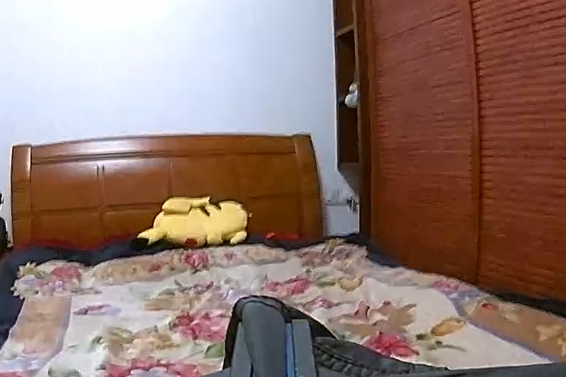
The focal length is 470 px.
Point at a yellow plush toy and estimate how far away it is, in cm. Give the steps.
Location: (190, 218)
Edges: (154, 221), (247, 221)
Span in the image = 247 - 154 = 93 px
Physical span: about 37.4 cm
Depth = focal length * physical span / span in the image = 470 * 37.4 / 93 = 189.0 cm
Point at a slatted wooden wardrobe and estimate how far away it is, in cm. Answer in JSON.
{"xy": [545, 60], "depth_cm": 105.7}
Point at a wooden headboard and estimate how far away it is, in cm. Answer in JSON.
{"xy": [93, 191], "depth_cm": 187.6}
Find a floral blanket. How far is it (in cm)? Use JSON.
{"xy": [105, 349], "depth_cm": 95.6}
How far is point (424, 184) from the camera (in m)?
1.615
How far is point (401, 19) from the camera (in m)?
1.669
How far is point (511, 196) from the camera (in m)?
1.226
